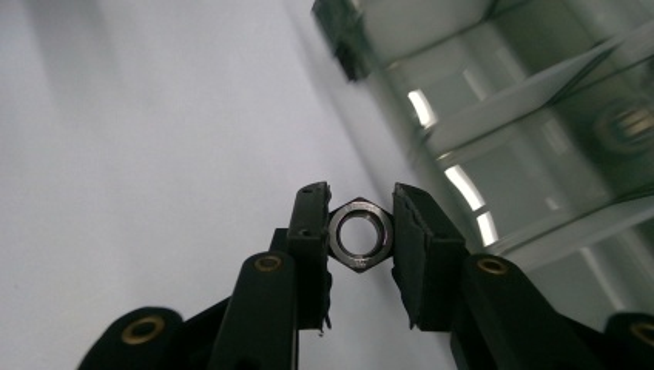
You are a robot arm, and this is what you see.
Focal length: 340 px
The hex nut at (360,235) — depth? Use inches. It's roughly 5.0 in from the lens.
pixel (130,40) vs pixel (517,37), which is further away The more distant is pixel (130,40).
How far does pixel (43,85) sit from the hex nut at (360,235)? Use inches. Around 7.5 in, point to point.
Estimate the distance between the camera and pixel (43,85). Use inches. Looks like 7.1 in.
What's the depth of pixel (611,137) in this frame? Use inches. Looks like 5.1 in.
what depth is pixel (39,322) at
Use inches. Around 5.9 in.
Looking at this photo, what's the depth of pixel (22,244)? Use inches. The camera is 6.3 in from pixel (22,244).
